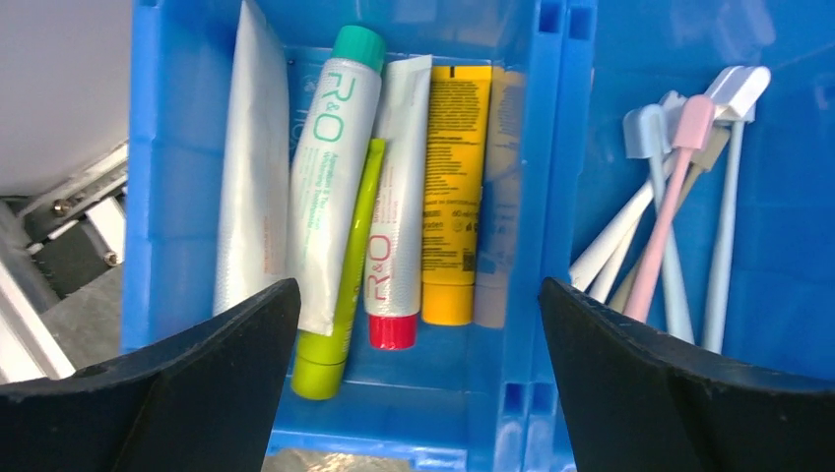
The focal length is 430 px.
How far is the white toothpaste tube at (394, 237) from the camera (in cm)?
23.9
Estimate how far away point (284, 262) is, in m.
0.209
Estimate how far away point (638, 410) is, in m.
0.082
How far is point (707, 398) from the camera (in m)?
0.062
